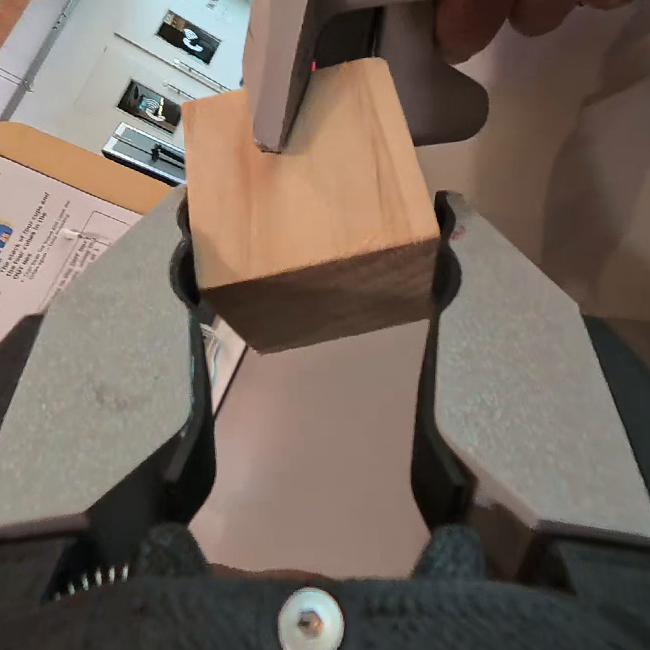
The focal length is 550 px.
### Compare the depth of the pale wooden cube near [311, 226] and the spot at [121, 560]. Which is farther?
The pale wooden cube near [311, 226].

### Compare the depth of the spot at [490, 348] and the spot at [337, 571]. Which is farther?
The spot at [337, 571].

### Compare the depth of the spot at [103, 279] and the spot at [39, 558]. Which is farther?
The spot at [103, 279].

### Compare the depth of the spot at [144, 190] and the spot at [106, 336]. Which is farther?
The spot at [144, 190].

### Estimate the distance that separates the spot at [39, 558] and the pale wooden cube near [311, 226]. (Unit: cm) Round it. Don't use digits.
Seven centimetres.

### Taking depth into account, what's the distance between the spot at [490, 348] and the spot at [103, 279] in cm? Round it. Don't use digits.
Seven centimetres.

